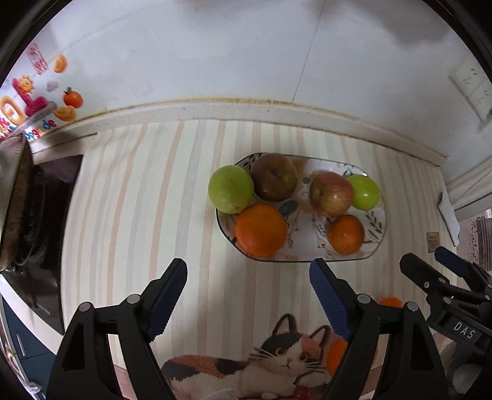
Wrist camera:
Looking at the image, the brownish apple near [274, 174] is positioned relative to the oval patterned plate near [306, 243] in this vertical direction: up.
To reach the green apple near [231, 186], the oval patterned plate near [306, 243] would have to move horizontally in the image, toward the left.
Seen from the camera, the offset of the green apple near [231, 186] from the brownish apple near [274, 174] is 0.050 m left, 0.018 m down and 0.020 m back.
